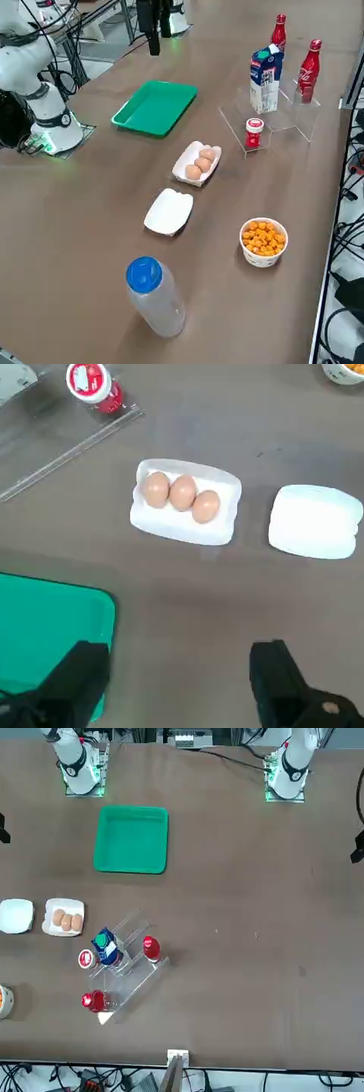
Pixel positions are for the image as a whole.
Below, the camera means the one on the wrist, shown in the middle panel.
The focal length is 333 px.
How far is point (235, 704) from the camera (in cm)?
63.6
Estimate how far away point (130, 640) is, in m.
0.613
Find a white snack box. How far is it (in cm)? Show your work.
Position in the image: (315, 522)
Edges: (271, 514), (357, 529)
Size in pixels = √((357 − 271)² + (529 − 514)²) = 87 px
Actual size ≈ 14.3 cm
Depth = focal length × actual size ÷ size in pixels = 333 × 14.3 ÷ 87 = 54.7 cm
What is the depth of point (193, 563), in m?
0.588
